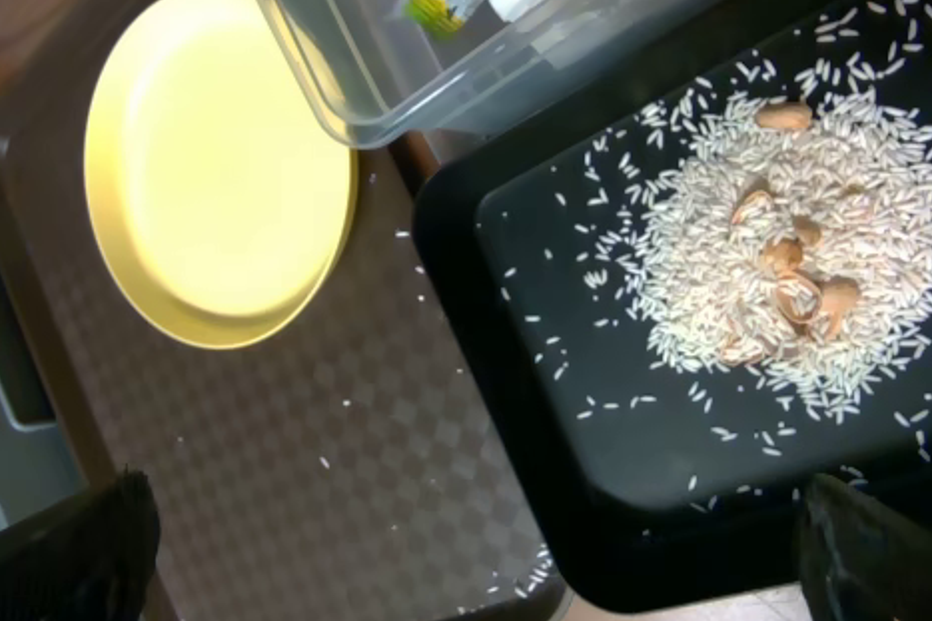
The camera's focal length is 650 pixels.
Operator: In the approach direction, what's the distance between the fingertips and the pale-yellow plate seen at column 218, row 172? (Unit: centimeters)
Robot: 27.4 cm
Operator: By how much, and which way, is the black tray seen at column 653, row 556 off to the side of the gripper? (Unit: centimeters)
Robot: right by 7.7 cm
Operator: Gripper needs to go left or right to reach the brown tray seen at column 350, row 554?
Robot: left
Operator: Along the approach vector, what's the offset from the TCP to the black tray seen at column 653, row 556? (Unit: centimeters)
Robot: 12.8 cm
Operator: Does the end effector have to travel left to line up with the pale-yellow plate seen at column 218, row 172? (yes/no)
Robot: yes
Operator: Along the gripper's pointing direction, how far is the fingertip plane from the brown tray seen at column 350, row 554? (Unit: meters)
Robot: 0.183 m
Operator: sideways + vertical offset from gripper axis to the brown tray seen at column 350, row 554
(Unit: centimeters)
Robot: left by 6.3 cm, then down by 19.8 cm
